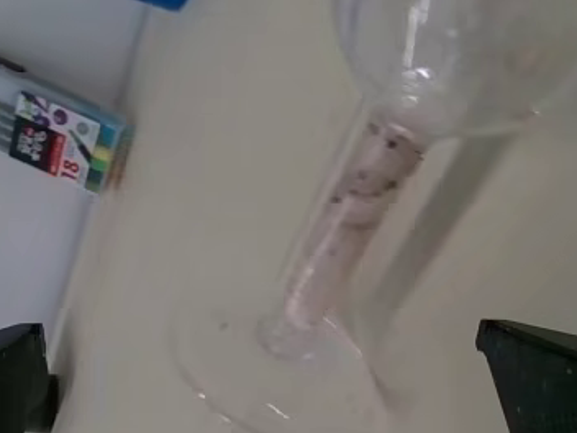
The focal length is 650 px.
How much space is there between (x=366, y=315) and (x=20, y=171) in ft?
1.698

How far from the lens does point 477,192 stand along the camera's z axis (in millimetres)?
171

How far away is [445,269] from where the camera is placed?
0.579 feet

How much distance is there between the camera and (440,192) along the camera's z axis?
18.4 cm

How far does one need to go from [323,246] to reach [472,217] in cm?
4.4

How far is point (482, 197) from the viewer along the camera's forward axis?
17.0 cm

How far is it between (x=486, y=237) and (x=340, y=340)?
0.068m

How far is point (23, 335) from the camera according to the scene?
0.291ft

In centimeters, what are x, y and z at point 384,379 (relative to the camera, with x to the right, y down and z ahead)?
(2.8, 4.8, 19.1)

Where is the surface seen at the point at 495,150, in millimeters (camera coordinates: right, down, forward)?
(50, -16, 168)

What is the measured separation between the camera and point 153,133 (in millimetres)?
495

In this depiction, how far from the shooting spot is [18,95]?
535 millimetres

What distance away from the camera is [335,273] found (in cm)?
20.0

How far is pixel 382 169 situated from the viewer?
0.174m

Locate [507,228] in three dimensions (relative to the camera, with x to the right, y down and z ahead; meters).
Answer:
(0.051, 0.003, 0.160)
